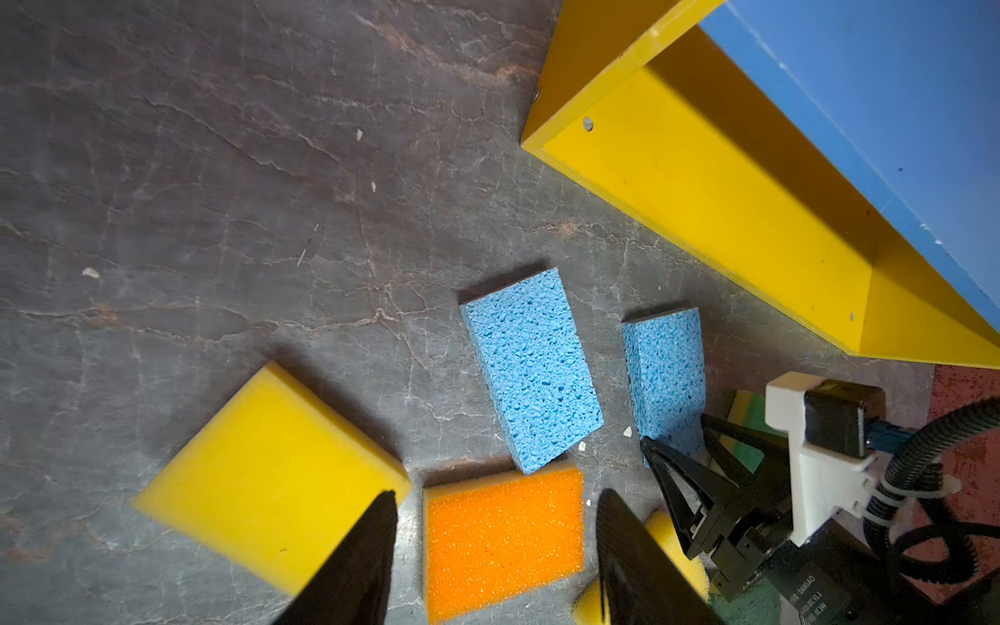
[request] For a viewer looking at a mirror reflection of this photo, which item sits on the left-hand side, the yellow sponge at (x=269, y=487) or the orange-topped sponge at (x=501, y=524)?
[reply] The orange-topped sponge.
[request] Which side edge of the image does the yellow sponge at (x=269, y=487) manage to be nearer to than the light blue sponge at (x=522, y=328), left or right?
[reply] Left.
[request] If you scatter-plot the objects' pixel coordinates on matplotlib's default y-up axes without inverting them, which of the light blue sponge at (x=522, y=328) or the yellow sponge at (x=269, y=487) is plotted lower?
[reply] The light blue sponge.
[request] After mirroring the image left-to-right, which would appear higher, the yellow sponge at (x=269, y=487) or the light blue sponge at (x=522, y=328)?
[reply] The light blue sponge.
